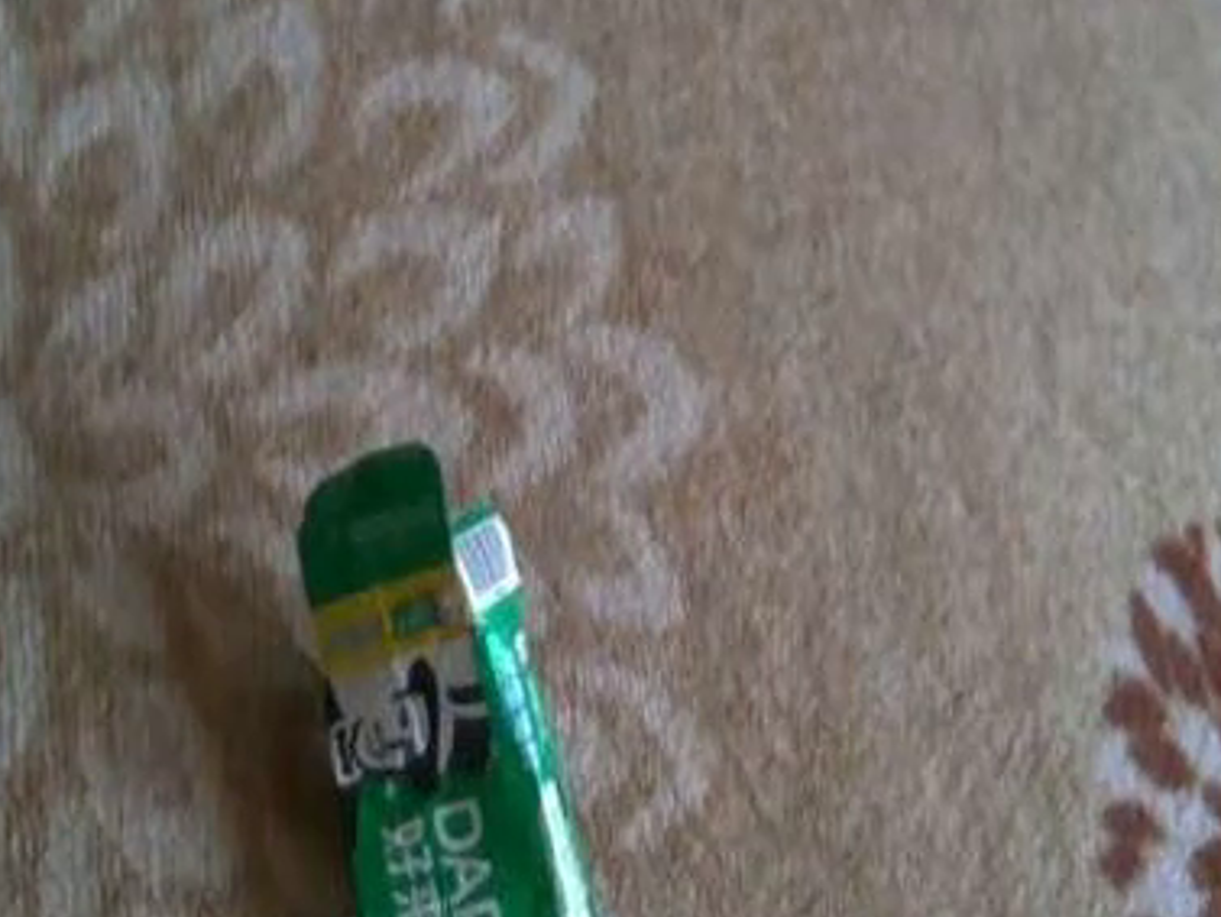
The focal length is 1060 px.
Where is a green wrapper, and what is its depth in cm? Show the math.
Position in the image: (448, 789)
Endpoints: (348, 795), (556, 746)
Span in pixels = √((556 − 348)² + (795 − 746)²) = 214 px
Actual span ≈ 5.5 cm
Depth = focal length × actual span / span in pixels = 1060 × 5.5 / 214 = 27.2 cm
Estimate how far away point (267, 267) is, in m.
0.314
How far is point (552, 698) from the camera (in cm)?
31.9
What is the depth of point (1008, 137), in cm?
45.0
